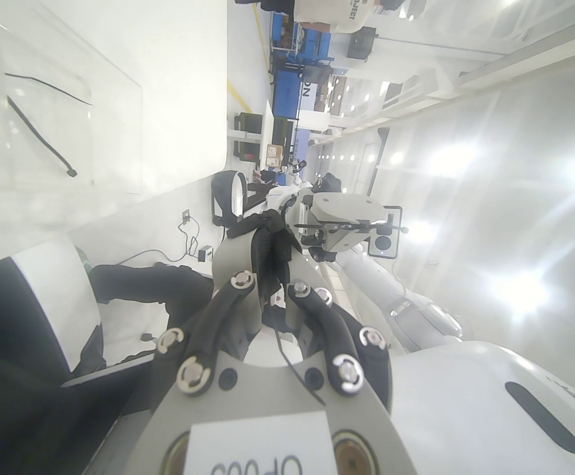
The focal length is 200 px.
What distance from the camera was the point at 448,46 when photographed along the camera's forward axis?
433.1cm

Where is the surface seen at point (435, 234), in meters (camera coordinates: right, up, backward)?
(3.587, 0.041, -4.509)

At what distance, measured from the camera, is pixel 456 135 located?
14.331ft

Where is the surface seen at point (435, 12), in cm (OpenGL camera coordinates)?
(318.8, 447.5, -401.3)

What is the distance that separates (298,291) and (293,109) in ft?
21.411

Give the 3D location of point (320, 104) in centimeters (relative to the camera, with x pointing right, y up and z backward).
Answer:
(130.4, 390.2, -594.2)

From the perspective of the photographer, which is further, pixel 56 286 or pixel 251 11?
pixel 251 11

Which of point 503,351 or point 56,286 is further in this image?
point 56,286

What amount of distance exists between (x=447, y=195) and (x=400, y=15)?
12.730 feet

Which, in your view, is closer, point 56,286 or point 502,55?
point 56,286

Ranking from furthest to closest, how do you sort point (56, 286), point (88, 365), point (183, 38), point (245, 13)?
point (245, 13), point (88, 365), point (56, 286), point (183, 38)

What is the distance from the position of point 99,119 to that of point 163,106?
4.37 inches

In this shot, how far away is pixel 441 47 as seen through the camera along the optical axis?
172.01 inches

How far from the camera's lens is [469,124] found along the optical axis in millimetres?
4214

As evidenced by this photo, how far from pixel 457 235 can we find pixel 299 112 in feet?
16.423

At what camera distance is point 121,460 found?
36.2cm

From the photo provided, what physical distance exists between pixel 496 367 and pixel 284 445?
0.434m

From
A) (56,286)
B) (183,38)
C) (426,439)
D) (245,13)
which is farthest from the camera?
(245,13)

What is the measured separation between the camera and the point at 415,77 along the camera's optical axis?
4.911 metres

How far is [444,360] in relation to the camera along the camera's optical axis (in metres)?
0.325

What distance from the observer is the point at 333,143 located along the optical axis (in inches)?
263.48

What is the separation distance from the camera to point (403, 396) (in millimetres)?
282

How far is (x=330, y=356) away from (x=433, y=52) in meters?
6.922
